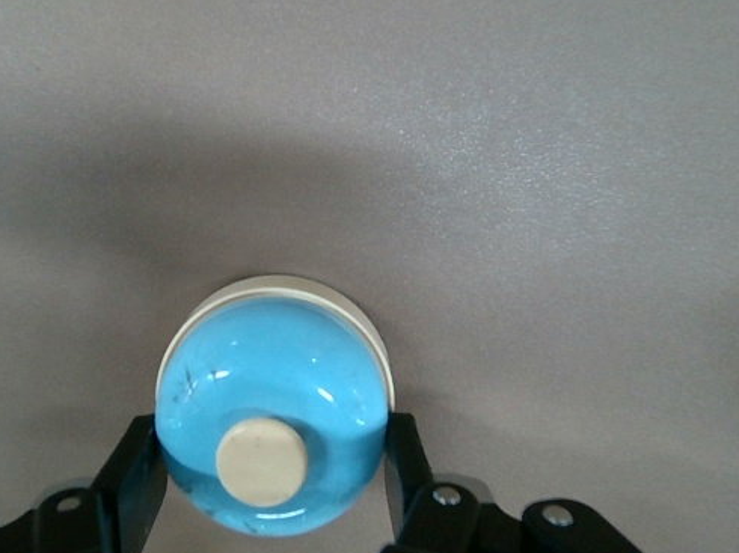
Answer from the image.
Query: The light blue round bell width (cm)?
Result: 5.5 centimeters.
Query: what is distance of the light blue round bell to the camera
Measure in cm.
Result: 12.8 centimeters.
